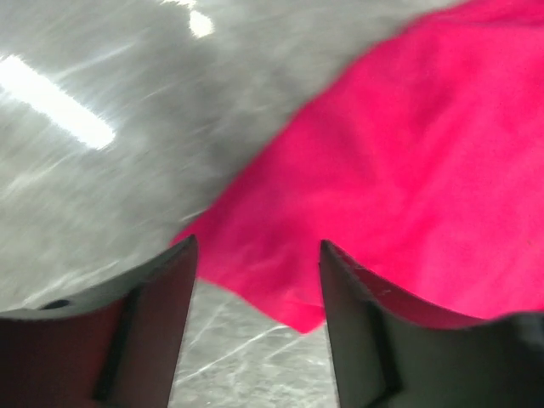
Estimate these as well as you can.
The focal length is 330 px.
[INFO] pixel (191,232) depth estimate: 21.5 cm
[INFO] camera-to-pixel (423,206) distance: 25.7 cm
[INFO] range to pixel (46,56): 15.4 cm
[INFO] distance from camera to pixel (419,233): 27.0 cm
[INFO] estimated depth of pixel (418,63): 20.3 cm
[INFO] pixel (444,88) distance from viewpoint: 21.8 cm
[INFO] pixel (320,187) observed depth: 22.6 cm
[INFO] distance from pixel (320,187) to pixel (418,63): 9.7 cm
